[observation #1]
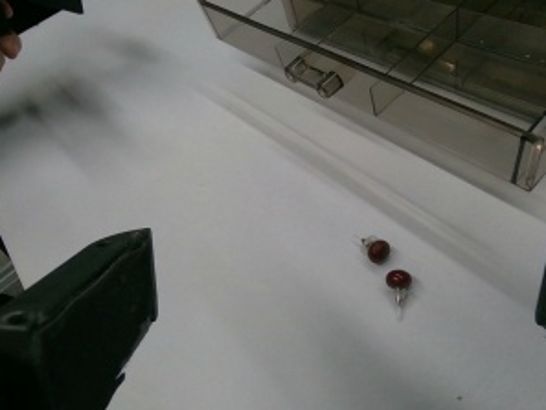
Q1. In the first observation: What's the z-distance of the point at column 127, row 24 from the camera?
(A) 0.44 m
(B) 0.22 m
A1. A

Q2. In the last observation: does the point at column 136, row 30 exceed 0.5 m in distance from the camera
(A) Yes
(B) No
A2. B

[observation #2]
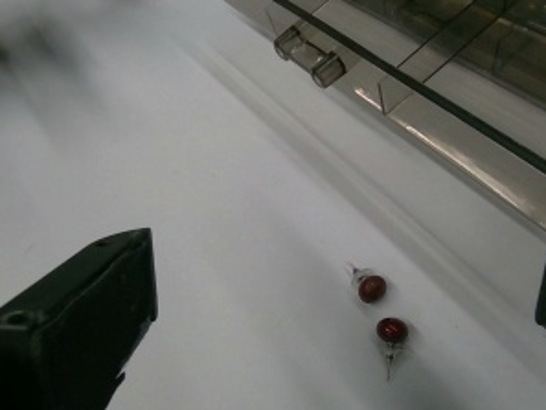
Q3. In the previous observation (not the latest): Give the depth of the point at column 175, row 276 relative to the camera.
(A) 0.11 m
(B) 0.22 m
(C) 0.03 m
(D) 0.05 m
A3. B

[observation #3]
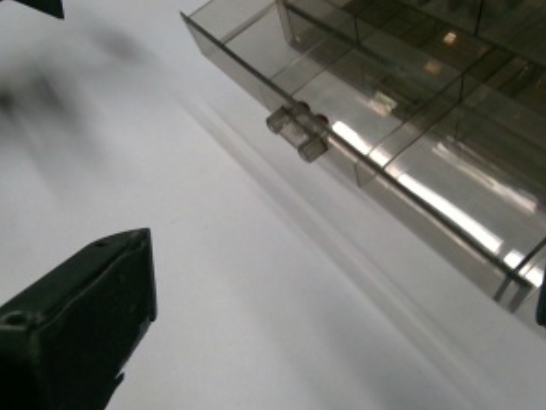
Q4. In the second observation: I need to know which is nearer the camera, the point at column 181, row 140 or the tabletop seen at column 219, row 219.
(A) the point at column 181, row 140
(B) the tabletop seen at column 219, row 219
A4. B

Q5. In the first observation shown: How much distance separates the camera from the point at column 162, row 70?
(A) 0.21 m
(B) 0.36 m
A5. B

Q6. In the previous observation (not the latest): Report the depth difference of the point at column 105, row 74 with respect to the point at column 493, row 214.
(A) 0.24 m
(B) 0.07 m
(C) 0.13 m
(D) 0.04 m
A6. C

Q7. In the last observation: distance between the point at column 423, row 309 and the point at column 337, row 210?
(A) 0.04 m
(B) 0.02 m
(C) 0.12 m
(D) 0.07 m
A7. D

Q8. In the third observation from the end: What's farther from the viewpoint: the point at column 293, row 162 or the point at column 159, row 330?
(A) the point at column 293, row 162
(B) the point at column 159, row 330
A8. A

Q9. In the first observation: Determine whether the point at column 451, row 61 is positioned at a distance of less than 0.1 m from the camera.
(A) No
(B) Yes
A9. A

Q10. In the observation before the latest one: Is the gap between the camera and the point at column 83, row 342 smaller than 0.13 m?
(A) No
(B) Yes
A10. B

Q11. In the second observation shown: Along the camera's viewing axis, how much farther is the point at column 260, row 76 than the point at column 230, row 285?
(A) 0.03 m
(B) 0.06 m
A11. B

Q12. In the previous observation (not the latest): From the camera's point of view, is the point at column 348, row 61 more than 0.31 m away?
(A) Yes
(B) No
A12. B

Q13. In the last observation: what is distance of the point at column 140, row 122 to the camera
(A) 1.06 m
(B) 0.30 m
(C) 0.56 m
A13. B

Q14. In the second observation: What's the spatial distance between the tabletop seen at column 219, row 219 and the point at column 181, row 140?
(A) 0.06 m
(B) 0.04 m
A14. A

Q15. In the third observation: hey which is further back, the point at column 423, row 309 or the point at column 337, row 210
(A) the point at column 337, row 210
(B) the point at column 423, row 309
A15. A

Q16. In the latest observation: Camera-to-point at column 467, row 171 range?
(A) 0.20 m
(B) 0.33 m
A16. A

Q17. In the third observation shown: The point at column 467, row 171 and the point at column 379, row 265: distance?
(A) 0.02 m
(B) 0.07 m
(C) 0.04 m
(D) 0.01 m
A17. B

